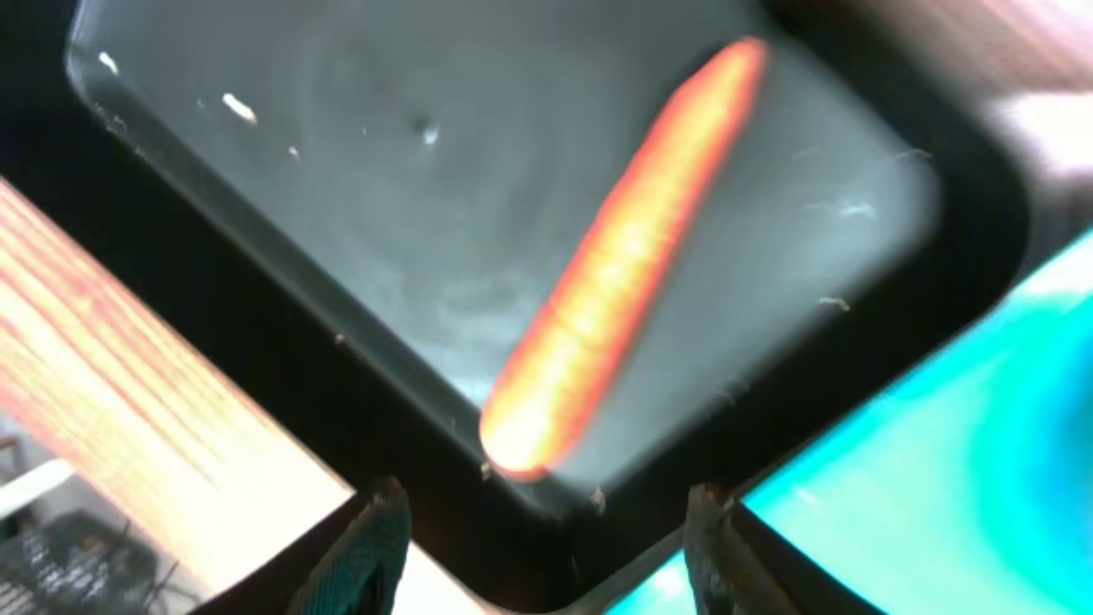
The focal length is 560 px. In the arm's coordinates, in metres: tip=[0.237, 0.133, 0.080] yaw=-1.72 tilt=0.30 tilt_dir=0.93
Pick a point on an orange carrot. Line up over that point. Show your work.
Orange carrot: at (552, 385)
Going straight down, the gripper lands at: (616, 340)
Error right in the image ≈ -0.018 m
Error up in the image ≈ -0.014 m
Image right, in the arm's axes = (cos(yaw), sin(yaw)) = (cos(-1.72), sin(-1.72)) = (-0.149, -0.989)
Image up, in the arm's axes = (-sin(yaw), cos(yaw)) = (0.989, -0.149)
Move = error right * image right + error up * image up = -0.018 * (-0.149, -0.989) + (-0.014) * (0.989, -0.149) = (-0.011, 0.020) m
Goal = tip + move = (0.237, 0.133) + (-0.011, 0.020) = (0.226, 0.153) m
Length of the move = sqrt((-0.011)^2 + 0.020^2) = 0.023 m
Lined up before the move (within 0.02 m)? 0.023 >= 0.02, so no
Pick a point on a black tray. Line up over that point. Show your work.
Black tray: at (521, 538)
Going straight down, the gripper lands at: (616, 340)
Error right in the image ≈ -0.031 m
Error up in the image ≈ -0.079 m
Image right, in the arm's axes = (cos(yaw), sin(yaw)) = (cos(-1.72), sin(-1.72)) = (-0.149, -0.989)
Image up, in the arm's axes = (-sin(yaw), cos(yaw)) = (0.989, -0.149)
Move = error right * image right + error up * image up = -0.031 * (-0.149, -0.989) + (-0.079) * (0.989, -0.149) = (-0.074, 0.042) m
Goal = tip + move = (0.237, 0.133) + (-0.074, 0.042) = (0.163, 0.175) m
Length of the move = sqrt((-0.074)^2 + 0.042^2) = 0.085 m
Lined up before the move (within 0.02 m)? 0.085 >= 0.02, so no
